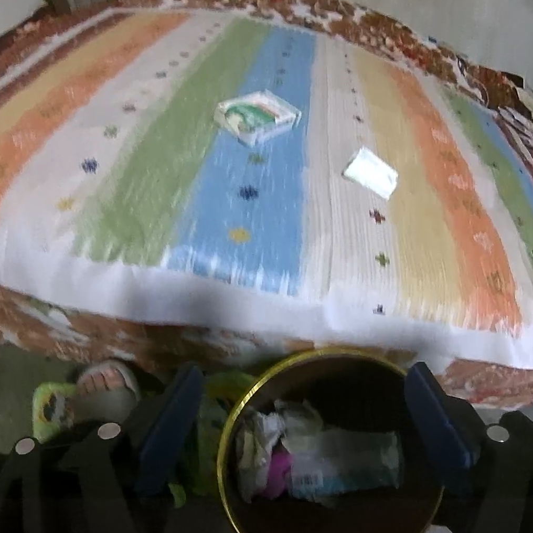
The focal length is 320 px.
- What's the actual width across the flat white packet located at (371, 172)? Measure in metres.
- 0.068 m
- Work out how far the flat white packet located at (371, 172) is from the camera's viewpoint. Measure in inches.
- 15.1 in
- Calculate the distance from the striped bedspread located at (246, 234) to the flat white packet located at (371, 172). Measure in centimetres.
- 18.9 cm
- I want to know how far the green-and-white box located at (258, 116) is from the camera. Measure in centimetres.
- 36.3 cm
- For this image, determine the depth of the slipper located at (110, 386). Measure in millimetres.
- 424 mm
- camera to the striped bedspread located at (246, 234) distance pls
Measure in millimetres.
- 296 mm
